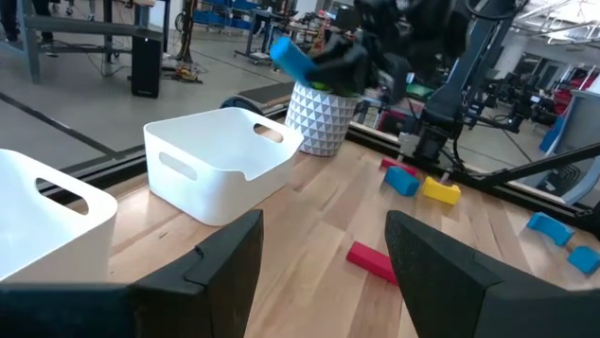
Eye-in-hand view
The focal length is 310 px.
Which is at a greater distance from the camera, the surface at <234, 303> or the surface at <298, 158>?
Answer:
The surface at <298, 158>.
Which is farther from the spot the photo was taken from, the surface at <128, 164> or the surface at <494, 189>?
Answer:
The surface at <494, 189>.
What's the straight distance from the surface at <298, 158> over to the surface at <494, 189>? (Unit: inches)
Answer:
17.6 inches.
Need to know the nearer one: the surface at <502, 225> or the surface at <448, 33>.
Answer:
The surface at <448, 33>.
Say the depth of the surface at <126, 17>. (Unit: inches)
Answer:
145.4 inches.
